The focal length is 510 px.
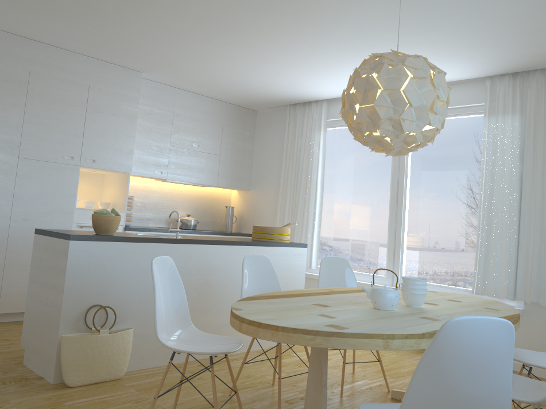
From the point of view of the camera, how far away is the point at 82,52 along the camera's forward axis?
5.10m

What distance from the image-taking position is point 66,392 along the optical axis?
10.5 ft

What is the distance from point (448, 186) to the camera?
5.26 meters

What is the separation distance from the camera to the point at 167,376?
145 inches

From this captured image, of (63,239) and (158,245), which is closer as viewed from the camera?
(63,239)

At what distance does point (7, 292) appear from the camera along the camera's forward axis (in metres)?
4.78

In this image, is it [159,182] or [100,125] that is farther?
[159,182]

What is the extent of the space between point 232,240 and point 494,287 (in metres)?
2.40

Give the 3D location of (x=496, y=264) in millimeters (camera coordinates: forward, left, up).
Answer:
(4666, -2031, -539)

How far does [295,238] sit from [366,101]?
3.72 meters

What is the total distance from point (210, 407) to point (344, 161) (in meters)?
3.74

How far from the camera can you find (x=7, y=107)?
4.69 metres

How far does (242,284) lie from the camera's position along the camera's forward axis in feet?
11.2

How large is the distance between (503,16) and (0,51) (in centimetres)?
430

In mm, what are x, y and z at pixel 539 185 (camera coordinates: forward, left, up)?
(4493, -2351, 169)

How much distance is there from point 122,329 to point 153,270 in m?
1.13

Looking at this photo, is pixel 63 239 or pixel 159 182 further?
pixel 159 182

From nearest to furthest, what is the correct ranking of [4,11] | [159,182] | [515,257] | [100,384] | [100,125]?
[100,384] → [4,11] → [515,257] → [100,125] → [159,182]

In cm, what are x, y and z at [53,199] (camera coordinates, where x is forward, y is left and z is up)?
(504, 218, 5)

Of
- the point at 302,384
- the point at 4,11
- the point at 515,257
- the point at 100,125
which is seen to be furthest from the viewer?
the point at 100,125

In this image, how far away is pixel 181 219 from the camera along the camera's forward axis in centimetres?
663

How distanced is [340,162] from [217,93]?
178 cm

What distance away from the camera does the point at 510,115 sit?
4706 mm
